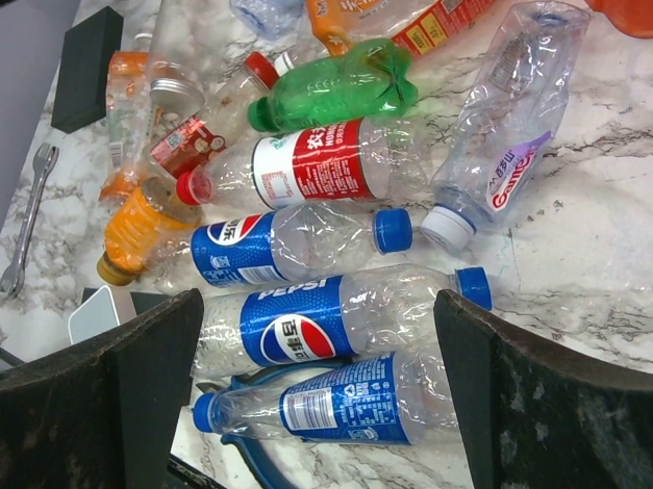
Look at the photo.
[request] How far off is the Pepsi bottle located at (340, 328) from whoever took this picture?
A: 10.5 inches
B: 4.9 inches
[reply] A
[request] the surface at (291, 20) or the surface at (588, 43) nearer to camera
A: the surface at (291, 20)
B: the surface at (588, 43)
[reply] B
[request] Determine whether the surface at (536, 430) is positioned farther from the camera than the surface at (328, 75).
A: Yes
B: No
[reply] B
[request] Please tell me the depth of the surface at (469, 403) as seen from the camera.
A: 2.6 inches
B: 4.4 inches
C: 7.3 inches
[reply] B
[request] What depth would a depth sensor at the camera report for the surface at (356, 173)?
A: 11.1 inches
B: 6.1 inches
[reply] A
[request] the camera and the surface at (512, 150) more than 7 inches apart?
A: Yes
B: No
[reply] A
